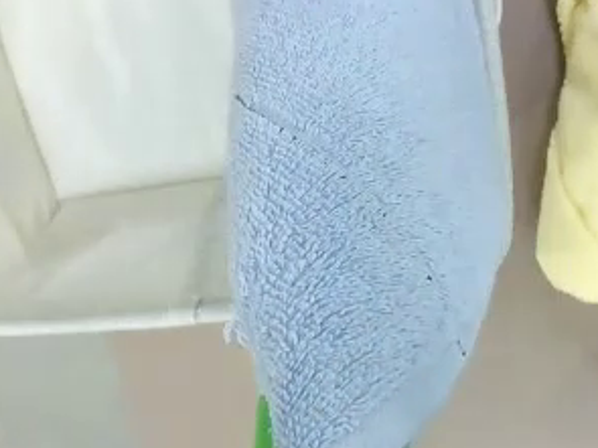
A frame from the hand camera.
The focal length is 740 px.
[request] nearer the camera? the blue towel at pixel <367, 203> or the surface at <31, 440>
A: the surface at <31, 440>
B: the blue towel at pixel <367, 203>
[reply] B: the blue towel at pixel <367, 203>
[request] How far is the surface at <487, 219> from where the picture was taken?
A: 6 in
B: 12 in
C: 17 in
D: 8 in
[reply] A: 6 in
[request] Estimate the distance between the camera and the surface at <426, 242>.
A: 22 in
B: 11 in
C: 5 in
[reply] C: 5 in
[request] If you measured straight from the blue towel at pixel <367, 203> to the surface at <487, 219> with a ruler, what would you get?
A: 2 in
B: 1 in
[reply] B: 1 in
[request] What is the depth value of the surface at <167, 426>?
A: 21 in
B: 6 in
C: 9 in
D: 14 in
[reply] A: 21 in
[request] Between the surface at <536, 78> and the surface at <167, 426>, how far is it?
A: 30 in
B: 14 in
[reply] B: 14 in
